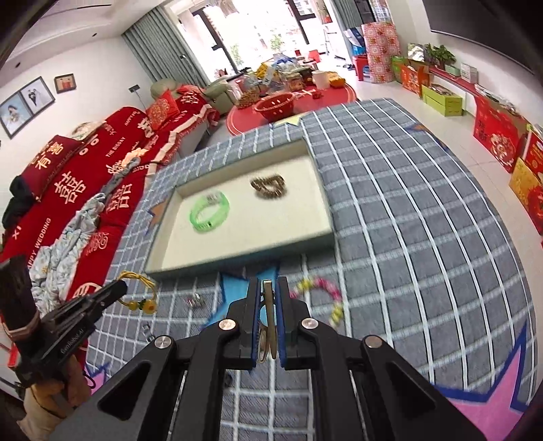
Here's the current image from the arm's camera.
Can you tell how far the spot at (423, 309) is from the camera?
approximately 15.2 cm

distance from camera to the spot at (184, 123)?
approximately 160.4 cm

Which one is more in the foreground, the spot at (369, 94) or the spot at (313, 334)?
the spot at (313, 334)

